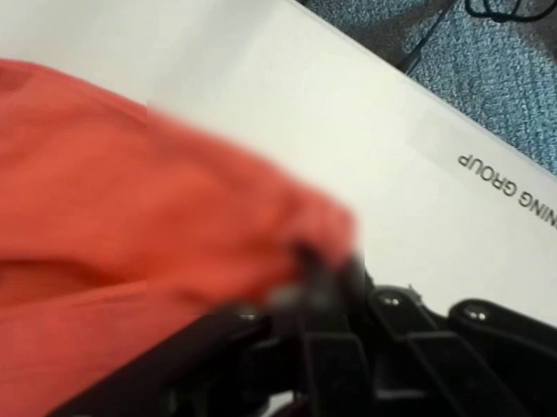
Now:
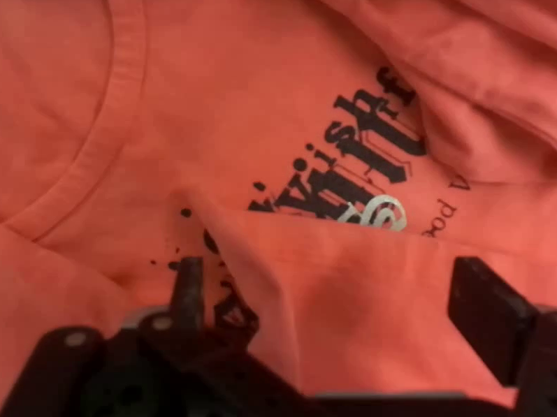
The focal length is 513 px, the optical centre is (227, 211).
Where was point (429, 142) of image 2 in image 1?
out of view
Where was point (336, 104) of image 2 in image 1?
out of view
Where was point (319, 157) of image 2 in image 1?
out of view
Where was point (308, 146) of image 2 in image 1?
out of view
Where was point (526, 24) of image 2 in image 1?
out of view
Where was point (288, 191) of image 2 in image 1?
out of view
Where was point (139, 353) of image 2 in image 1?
on the gripper
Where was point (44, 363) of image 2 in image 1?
on the gripper
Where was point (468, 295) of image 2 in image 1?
on the gripper
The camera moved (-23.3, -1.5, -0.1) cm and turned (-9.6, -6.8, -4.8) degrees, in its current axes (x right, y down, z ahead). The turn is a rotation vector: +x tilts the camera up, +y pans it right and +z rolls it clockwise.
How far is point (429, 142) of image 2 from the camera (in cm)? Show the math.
Same point in image 1: out of view, so can't triangulate
Depth ≈ 19.4 cm
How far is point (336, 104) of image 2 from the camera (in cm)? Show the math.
Same point in image 1: out of view, so can't triangulate
Depth ≈ 19.6 cm
